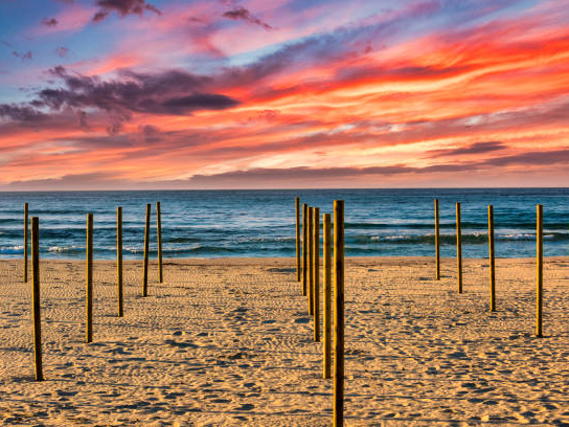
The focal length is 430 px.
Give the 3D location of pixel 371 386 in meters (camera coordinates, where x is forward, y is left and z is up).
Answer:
(4.62, -0.94, -1.87)

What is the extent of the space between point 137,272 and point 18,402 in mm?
8149

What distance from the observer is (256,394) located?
4432 millimetres

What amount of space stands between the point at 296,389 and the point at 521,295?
664 centimetres

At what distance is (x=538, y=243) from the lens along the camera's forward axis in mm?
6370

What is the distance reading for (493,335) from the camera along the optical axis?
6414 mm

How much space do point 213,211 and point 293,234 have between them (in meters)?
21.1

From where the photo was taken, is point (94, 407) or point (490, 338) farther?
point (490, 338)

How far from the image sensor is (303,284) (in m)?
9.17

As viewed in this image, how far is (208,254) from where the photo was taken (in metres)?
18.6

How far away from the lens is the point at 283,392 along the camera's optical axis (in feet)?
14.6

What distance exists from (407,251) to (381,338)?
44.4 feet

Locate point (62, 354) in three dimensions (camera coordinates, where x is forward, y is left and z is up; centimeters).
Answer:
(558, 294, -186)

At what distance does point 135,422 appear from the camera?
12.6 feet

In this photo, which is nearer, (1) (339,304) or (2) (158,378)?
(1) (339,304)

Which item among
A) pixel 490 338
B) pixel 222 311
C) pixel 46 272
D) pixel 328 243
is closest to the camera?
pixel 328 243

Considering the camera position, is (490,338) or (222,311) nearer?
(490,338)

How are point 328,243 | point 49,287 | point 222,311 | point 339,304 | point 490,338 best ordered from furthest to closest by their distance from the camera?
point 49,287 → point 222,311 → point 490,338 → point 328,243 → point 339,304

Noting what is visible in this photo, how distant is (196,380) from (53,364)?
75.3 inches

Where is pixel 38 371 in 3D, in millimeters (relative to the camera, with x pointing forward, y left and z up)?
(4747, 2776, -1775)

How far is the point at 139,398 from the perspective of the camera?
4.34m

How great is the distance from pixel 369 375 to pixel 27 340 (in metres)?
4.83

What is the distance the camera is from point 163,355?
219 inches
